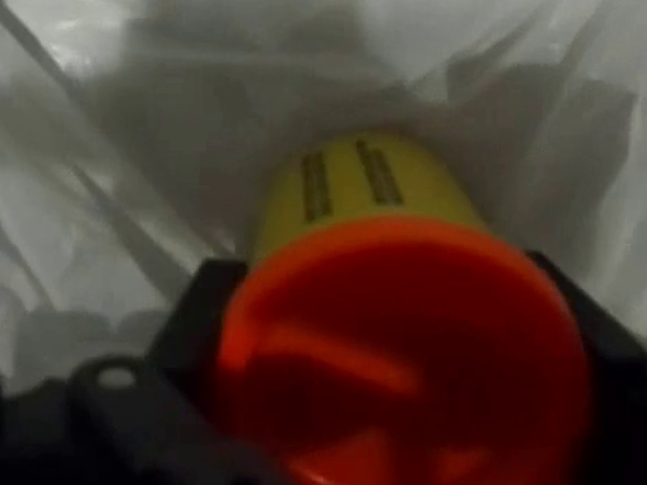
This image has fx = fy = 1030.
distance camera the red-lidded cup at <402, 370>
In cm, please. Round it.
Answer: The camera is separated from the red-lidded cup at <402, 370> by 14 cm.
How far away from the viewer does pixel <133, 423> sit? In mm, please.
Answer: The distance between the lens and pixel <133, 423> is 114 mm.
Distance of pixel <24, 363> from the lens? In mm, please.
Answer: The range from the camera to pixel <24, 363> is 195 mm.
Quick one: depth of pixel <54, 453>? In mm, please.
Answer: From where the picture was taken, pixel <54, 453> is about 114 mm away.
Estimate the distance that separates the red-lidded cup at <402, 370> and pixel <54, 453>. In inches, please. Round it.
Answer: The distance from the red-lidded cup at <402, 370> to pixel <54, 453> is 2 in.
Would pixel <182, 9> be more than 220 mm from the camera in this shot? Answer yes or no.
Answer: No
